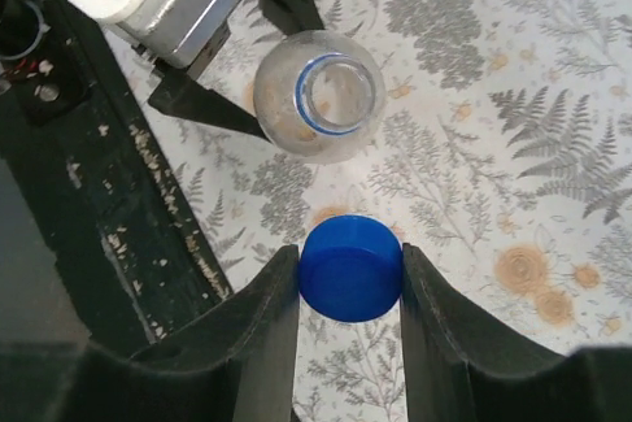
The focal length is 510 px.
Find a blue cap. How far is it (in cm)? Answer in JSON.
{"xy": [352, 255], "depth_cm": 13.2}
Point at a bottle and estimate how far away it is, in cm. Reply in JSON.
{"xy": [318, 86], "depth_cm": 19.5}
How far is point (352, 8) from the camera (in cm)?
50.4
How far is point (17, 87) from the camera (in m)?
0.52
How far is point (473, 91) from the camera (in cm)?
47.9
